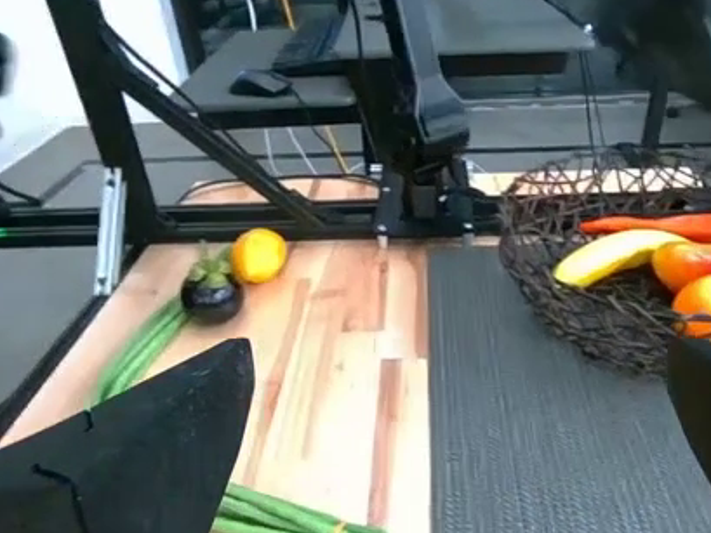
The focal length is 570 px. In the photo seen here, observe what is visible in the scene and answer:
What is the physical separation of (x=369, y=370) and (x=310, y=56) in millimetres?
819

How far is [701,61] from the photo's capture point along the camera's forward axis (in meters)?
0.317

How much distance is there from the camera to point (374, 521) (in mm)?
400

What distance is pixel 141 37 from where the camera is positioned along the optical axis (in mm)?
3411

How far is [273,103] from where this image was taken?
3.368 feet

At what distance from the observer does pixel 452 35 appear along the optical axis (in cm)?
104.8

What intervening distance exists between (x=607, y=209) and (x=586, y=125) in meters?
2.801

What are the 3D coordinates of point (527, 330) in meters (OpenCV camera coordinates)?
(0.173, 0.064, 0.548)

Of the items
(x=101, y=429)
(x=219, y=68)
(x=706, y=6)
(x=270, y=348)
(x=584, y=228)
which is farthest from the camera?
(x=219, y=68)

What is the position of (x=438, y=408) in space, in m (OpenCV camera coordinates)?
(0.073, 0.122, 0.479)

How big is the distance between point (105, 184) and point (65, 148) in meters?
3.296

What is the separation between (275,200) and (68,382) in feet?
0.997

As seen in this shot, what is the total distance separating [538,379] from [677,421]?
117mm

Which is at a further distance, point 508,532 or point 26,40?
point 26,40

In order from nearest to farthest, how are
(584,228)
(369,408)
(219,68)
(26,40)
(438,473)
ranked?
(438,473) → (369,408) → (584,228) → (219,68) → (26,40)

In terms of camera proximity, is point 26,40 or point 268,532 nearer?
point 268,532

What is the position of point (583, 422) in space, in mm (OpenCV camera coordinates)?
(188, 129, 447)

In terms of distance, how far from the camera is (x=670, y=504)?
1.240 feet

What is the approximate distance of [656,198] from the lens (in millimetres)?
677

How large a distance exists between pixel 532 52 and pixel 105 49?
67.3cm

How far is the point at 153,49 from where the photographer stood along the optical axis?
3498mm

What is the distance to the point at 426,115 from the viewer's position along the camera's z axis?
625 millimetres
